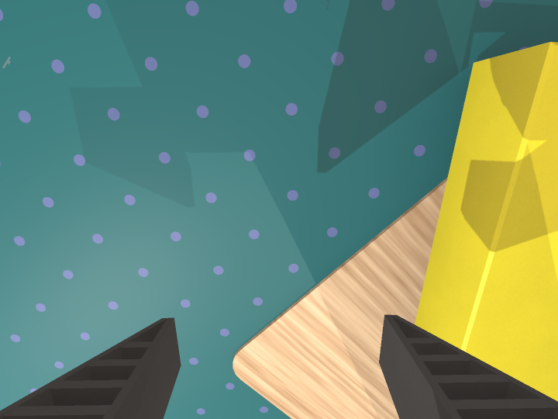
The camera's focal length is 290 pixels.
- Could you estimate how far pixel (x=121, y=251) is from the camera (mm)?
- 151 millimeters
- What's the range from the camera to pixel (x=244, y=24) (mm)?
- 121 millimeters
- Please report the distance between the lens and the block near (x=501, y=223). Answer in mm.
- 105 millimeters
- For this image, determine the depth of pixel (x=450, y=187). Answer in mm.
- 135 millimeters
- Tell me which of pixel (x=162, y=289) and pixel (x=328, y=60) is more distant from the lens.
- pixel (x=162, y=289)
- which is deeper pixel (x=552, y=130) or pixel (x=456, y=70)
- pixel (x=456, y=70)
